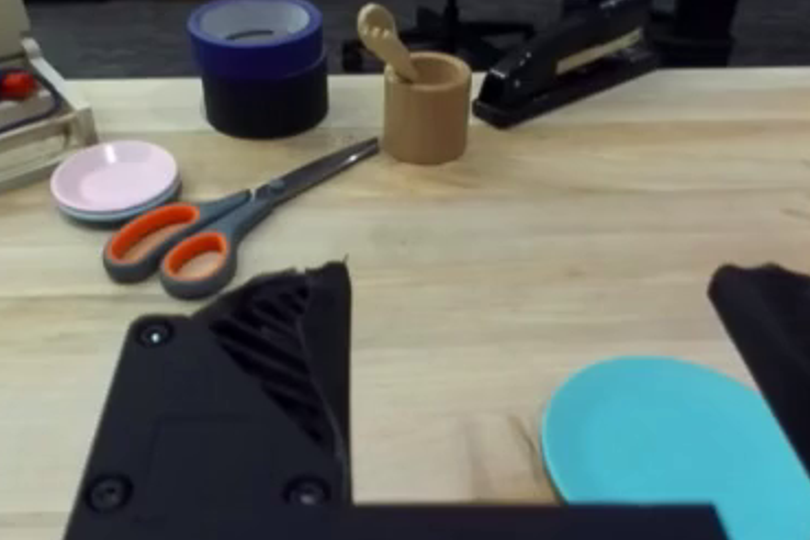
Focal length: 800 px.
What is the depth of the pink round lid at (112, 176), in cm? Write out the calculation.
True size ≈ 7.9 cm
Edge pixels: (51, 187), (176, 166)
Apparent size = √((176 - 51)² + (187 - 166)²) = 127 px
Distance from the camera = focal length × true size / apparent size = 800 × 7.9 / 127 = 49.8 cm
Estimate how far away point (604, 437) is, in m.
0.36
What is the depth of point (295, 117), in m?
0.58
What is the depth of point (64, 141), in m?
0.57
